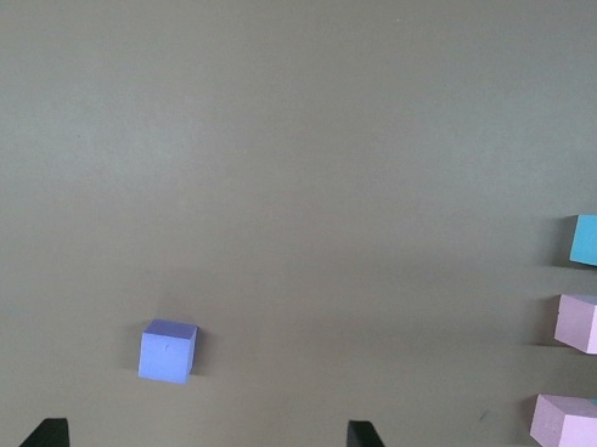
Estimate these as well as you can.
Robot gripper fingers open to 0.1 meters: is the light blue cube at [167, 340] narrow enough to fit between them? Yes
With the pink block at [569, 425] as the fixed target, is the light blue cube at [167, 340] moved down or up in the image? Down
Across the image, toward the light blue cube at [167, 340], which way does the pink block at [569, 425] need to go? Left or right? Left
